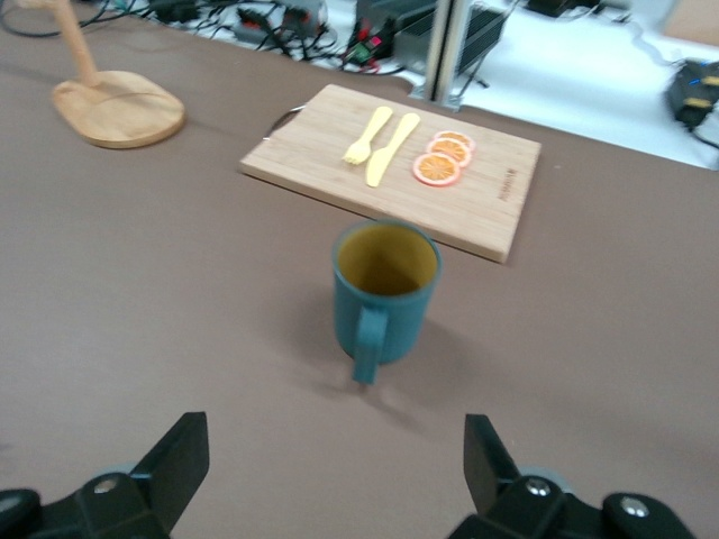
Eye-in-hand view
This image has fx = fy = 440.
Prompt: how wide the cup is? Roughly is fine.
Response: 0.07 m.

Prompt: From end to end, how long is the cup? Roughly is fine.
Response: 0.12 m.

